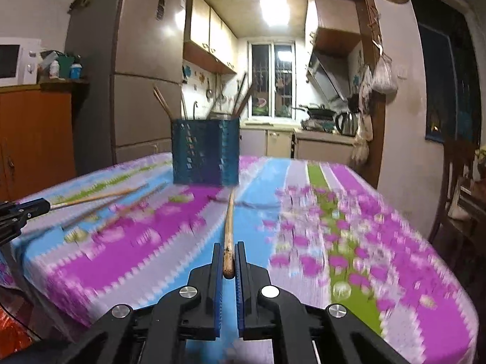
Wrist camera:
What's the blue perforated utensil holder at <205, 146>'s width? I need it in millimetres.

139 millimetres

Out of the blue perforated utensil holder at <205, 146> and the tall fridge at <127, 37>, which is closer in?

the blue perforated utensil holder

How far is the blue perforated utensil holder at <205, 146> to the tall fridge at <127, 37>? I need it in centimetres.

85.5 centimetres

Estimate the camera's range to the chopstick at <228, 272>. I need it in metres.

0.115 metres

